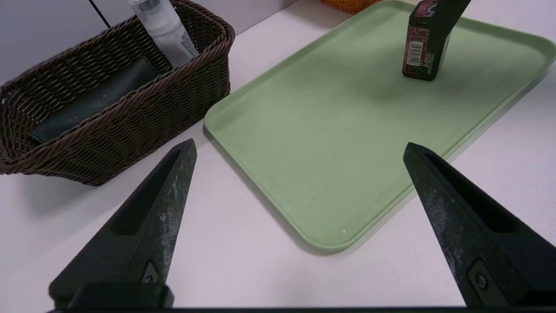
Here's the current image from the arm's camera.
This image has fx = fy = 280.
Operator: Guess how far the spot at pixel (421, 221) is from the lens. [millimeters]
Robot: Estimated at 253 mm.
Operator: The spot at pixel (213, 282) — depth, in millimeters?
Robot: About 262 mm from the camera.
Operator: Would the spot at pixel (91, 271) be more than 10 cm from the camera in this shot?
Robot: Nope.
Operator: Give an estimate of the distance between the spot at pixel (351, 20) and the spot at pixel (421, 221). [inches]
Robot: I'd say 14.1 in.
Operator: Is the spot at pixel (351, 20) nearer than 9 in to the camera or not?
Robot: Nope.
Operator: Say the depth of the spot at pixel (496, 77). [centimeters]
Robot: Approximately 33.2 cm.
